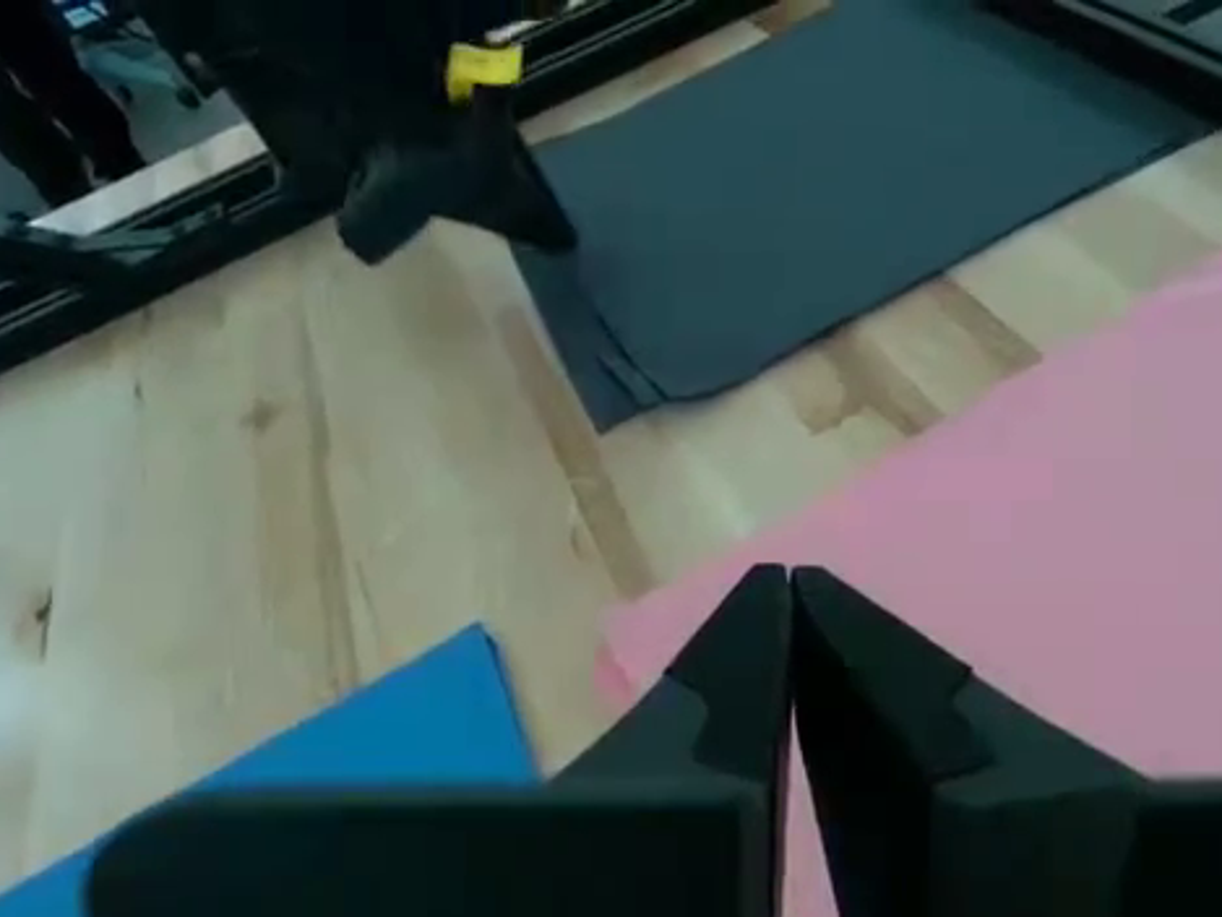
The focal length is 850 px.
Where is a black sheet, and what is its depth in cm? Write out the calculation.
Location: (803, 181)
Edge pixels: (542, 313), (1067, 53)
Apparent span = √((1067 - 542)² + (313 - 53)²) = 586 px
True span ≈ 29.3 cm
Depth = focal length · true span / apparent span = 850 · 29.3 / 586 = 42.5 cm
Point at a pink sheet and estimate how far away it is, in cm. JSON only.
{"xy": [1215, 535], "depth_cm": 25.1}
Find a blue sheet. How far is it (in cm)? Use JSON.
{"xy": [420, 730], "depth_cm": 27.8}
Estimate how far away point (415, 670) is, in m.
0.29
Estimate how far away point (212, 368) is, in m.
0.44
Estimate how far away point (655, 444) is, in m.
0.33
